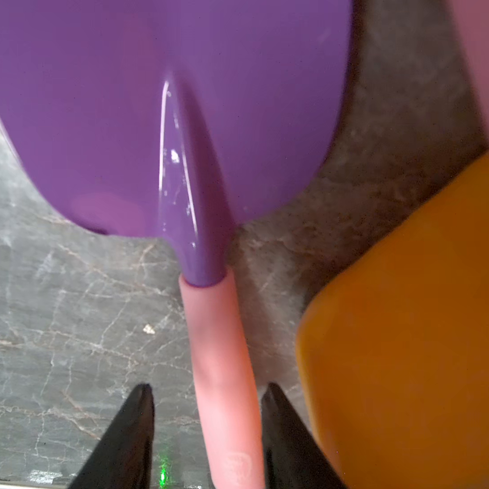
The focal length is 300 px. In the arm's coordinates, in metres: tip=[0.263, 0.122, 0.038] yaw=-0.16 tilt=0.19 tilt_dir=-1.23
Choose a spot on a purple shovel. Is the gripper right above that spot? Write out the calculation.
Purple shovel: pixel (166, 80)
Going straight down, the gripper lands at: (203, 370)
Error right in the image ≈ -0.007 m
Error up in the image ≈ 0.083 m
Image right, in the arm's axes = (cos(yaw), sin(yaw)) = (cos(-0.16), sin(-0.16)) = (0.987, -0.159)
Image up, in the arm's axes = (-sin(yaw), cos(yaw)) = (0.159, 0.987)
Move = error right * image right + error up * image up = -0.007 * (0.987, -0.159) + 0.083 * (0.159, 0.987) = (0.006, 0.083) m
Goal = tip + move = (0.263, 0.122) + (0.006, 0.083) = (0.269, 0.205) m
Distance to move = sqrt(0.006^2 + 0.083^2) = 0.083 m
Lined up (within 0.02 m)? 0.083 >= 0.02, so no
